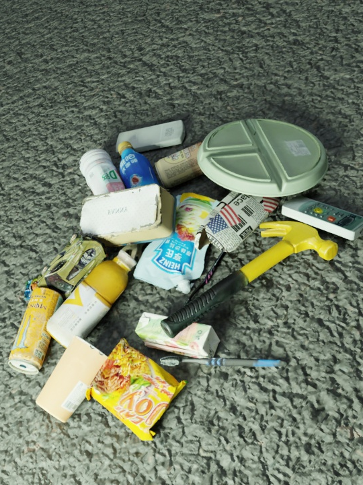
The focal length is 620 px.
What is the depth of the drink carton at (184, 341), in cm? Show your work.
Edges: (135, 327), (218, 344)
Actual span ≈ 13.3 cm
Span in the image = √((218 - 135)² + (344 - 327)²) = 85 px
Depth = focal length · actual span / span in the image = 620 · 13.3 / 85 = 97.0 cm
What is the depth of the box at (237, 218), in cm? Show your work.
Edges: (196, 243), (279, 199)
Actual span ≈ 15.9 cm
Span in the image = √((279 - 196)² + (243 - 199)²) = 94 px
Depth = focal length · actual span / span in the image = 620 · 15.9 / 94 = 104.9 cm
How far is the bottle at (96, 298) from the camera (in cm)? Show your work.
Edges: (130, 254), (55, 340)
Actual span ≈ 19.5 cm
Span in the image = √((130 - 55)² + (340 - 254)²) = 114 px
Depth = focal length · actual span / span in the image = 620 · 19.5 / 114 = 106.1 cm
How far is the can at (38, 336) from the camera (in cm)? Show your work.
Edges: (50, 289), (21, 372)
Actual span ≈ 15.6 cm
Span in the image = √((50 - 21)² + (372 - 289)²) = 88 px
Depth = focal length · actual span / span in the image = 620 · 15.6 / 88 = 109.9 cm
